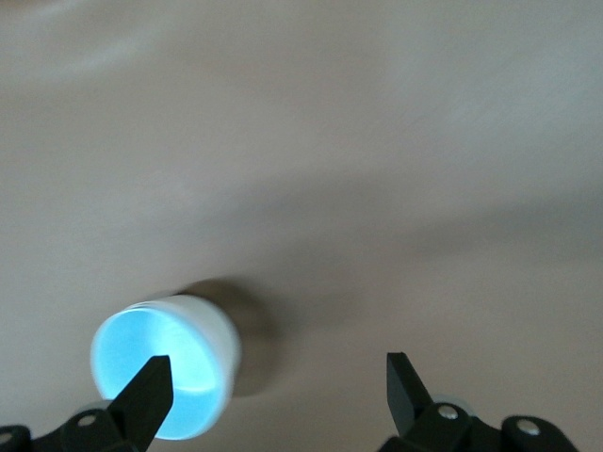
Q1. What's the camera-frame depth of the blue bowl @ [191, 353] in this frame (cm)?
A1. 33.5 centimetres

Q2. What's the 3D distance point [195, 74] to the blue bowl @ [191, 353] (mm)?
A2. 248 millimetres

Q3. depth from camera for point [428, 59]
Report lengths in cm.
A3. 26.0 centimetres

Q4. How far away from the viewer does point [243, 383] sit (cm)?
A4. 35.4 centimetres

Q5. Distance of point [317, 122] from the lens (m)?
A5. 0.290 metres

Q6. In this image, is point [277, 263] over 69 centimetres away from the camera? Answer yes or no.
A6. no

